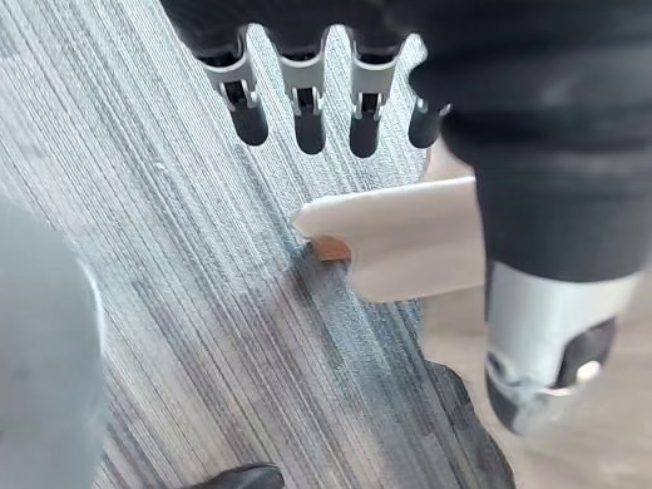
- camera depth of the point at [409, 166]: 67.6 centimetres
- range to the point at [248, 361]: 54.5 centimetres
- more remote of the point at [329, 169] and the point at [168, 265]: the point at [329, 169]
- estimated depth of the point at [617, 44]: 4.3 centimetres
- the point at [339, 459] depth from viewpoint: 57.6 centimetres
